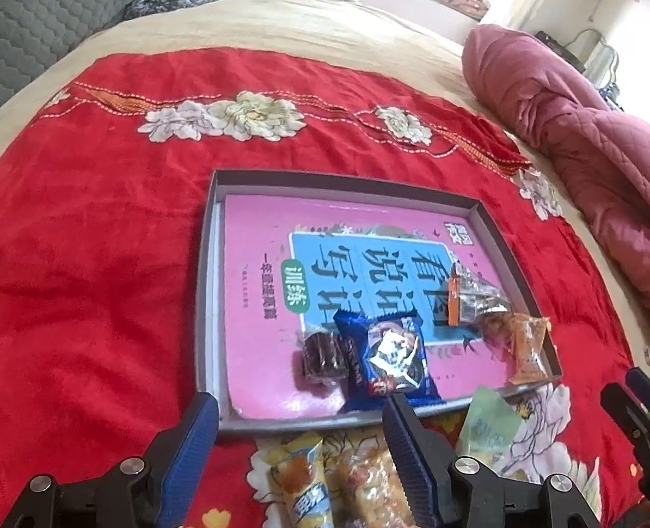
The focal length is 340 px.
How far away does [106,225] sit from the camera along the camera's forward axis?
0.788 ft

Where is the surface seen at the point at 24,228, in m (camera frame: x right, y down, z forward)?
(-0.260, -0.044, 0.207)

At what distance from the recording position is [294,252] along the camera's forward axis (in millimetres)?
285

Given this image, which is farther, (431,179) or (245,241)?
(431,179)

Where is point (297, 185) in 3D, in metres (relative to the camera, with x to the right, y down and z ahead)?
(-0.026, -0.076, 0.320)

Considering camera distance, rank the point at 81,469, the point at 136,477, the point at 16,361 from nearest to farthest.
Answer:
the point at 136,477 → the point at 81,469 → the point at 16,361

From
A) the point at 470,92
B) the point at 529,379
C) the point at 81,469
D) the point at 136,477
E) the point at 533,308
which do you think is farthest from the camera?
the point at 470,92

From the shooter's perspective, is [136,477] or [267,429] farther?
[267,429]

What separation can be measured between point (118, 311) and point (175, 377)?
0.229 ft

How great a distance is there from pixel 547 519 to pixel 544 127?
2.773 feet

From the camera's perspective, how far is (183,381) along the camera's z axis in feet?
0.634

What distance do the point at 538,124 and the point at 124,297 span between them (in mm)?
859

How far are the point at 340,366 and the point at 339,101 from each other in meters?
0.415

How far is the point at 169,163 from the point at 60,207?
121 mm

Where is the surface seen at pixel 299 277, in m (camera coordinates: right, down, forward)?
(-0.021, 0.011, 0.269)

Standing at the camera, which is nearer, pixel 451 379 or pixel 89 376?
pixel 89 376

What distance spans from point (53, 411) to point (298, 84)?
521mm

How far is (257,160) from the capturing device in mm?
352

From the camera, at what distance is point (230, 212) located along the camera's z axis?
0.294 m

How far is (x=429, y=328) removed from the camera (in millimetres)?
271

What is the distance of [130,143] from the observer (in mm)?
322

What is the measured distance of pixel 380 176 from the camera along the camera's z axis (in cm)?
37.9

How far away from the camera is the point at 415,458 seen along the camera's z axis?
77 mm
